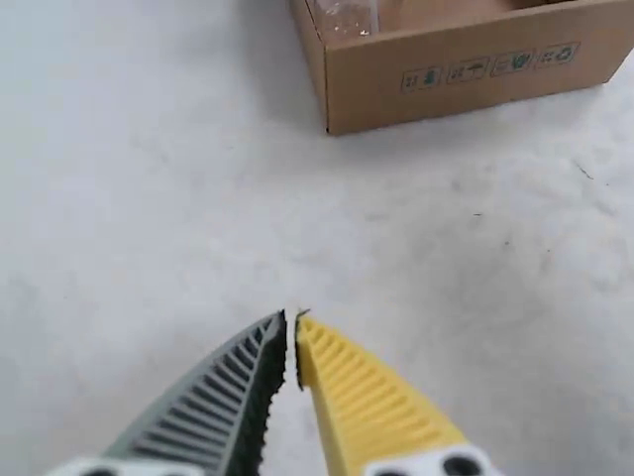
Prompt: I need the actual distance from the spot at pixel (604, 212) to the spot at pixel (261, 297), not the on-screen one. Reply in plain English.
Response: Straight line: 16.2 centimeters.

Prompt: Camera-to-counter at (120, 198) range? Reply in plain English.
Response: 22.4 centimeters.

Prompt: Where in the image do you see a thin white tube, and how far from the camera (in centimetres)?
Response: There isn't a thin white tube in this view.

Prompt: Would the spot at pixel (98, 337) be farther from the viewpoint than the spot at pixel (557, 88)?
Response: No

